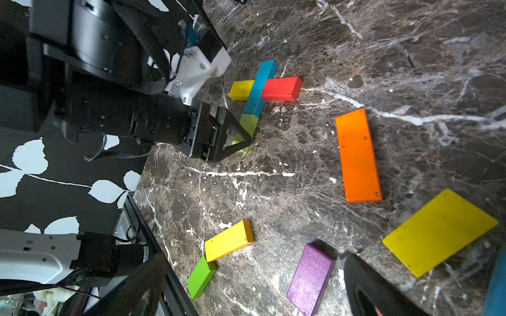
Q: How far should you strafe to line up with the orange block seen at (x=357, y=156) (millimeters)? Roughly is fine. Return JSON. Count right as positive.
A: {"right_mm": 106}
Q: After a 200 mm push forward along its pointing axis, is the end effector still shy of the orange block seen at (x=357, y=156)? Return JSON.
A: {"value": false}
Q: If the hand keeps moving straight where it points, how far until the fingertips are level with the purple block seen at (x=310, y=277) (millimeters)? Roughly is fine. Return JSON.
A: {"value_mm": 49}
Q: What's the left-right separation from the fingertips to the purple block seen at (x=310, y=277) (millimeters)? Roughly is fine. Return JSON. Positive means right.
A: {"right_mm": 60}
